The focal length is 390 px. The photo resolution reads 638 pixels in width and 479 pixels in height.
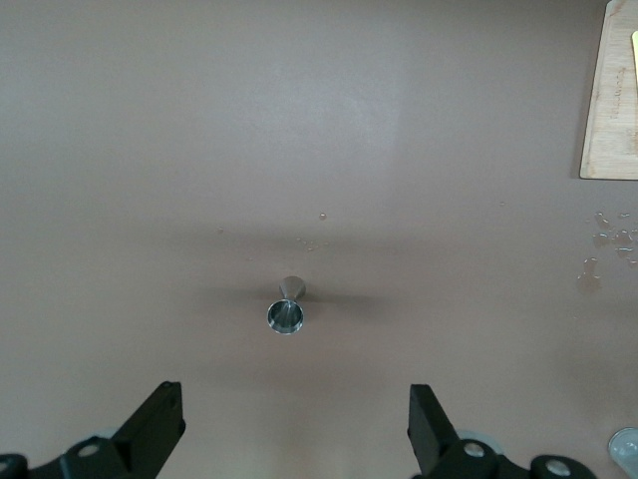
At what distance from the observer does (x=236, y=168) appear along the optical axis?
1.862ft

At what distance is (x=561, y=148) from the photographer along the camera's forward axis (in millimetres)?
565

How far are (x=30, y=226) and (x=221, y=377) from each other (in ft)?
1.239

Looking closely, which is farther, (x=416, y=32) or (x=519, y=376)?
(x=519, y=376)

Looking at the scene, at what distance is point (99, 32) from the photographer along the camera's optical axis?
52.5 centimetres

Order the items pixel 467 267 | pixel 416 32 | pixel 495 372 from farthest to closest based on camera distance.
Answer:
pixel 495 372, pixel 467 267, pixel 416 32

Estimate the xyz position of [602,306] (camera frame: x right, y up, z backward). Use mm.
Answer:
(456, -103, -622)

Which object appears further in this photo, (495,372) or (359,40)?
(495,372)

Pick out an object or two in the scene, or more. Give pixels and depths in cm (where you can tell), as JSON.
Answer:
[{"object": "wooden cutting board", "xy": [610, 110], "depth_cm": 53.9}, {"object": "small metal jigger", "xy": [286, 311]}]

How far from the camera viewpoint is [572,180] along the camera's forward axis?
1.888 ft

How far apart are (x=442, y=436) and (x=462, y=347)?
563mm

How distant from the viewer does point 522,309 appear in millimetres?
622

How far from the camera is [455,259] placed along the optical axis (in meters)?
0.602

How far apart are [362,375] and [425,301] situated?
163 mm

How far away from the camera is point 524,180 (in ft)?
1.887

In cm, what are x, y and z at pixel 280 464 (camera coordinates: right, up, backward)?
(-7.4, -39.2, -68.1)

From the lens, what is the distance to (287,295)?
1.789 feet

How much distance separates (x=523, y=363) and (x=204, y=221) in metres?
0.571
